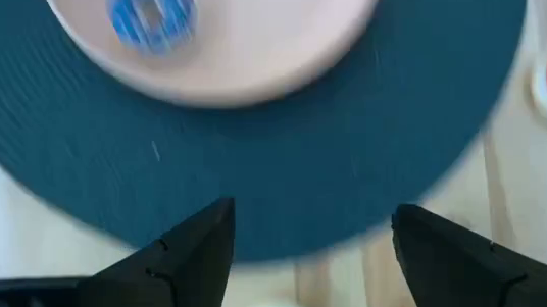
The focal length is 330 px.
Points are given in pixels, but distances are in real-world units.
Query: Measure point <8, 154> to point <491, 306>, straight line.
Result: Roughly 24 cm
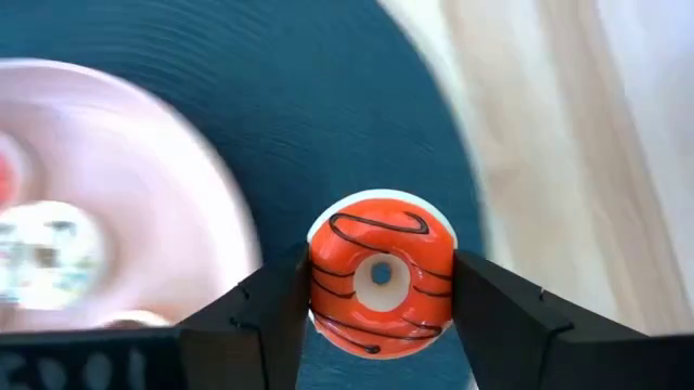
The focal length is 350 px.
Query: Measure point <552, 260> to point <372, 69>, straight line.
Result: Roughly 13 cm
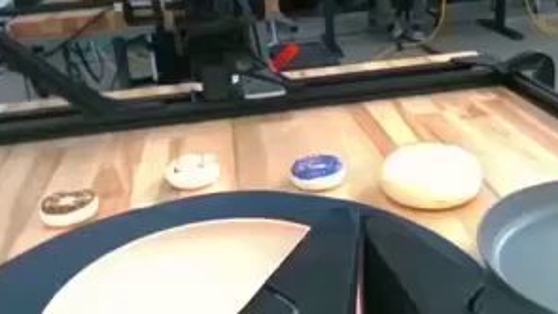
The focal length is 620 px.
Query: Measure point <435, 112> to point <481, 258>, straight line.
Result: Roughly 34 cm
